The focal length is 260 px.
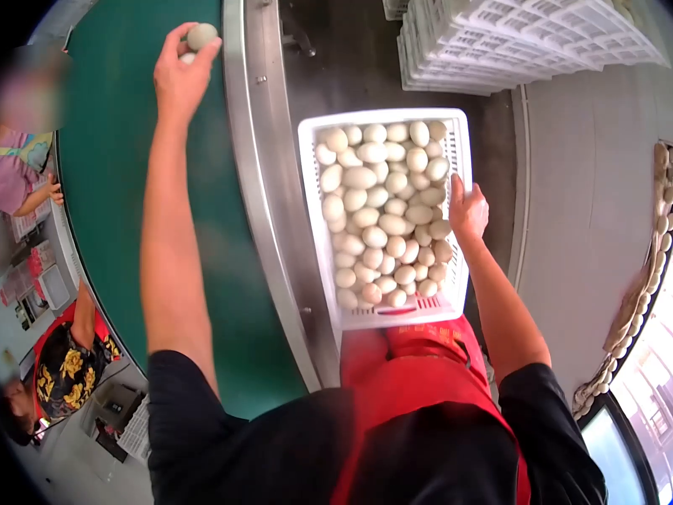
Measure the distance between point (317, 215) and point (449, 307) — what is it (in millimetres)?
386

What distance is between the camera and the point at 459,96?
99.4 centimetres

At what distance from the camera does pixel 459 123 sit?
0.41m

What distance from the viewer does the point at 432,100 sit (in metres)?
1.01

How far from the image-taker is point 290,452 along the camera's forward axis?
0.19 metres

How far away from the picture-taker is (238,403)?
69.0cm

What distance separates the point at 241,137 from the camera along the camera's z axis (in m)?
0.35

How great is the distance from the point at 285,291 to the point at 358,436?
29.5cm

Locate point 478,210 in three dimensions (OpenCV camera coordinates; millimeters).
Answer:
(269, -82, 434)

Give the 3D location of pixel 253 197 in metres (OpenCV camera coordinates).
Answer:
(-0.133, -0.087, 0.392)

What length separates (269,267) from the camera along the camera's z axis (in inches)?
17.43

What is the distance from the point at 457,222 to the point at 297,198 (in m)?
0.36

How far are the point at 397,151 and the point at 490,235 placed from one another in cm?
118.0

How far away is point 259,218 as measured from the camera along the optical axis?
1.325 feet

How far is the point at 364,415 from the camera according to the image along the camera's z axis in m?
0.25

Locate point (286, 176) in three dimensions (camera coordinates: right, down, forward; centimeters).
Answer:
(-11.9, -17.9, 58.6)

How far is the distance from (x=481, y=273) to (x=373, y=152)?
311 millimetres

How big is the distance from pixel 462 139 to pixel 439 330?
0.44 meters
